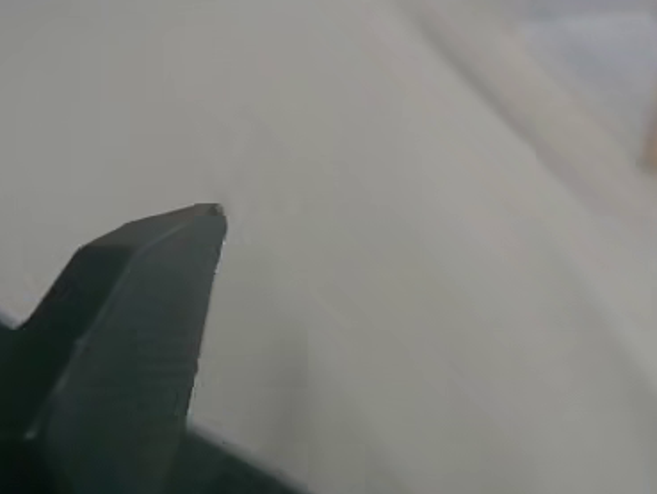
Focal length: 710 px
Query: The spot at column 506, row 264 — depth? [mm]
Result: About 172 millimeters.
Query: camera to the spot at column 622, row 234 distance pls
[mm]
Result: About 187 millimeters.
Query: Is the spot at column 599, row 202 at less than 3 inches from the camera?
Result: No.
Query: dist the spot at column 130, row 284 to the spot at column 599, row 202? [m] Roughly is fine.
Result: About 0.15 meters.
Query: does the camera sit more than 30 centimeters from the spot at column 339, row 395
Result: No.
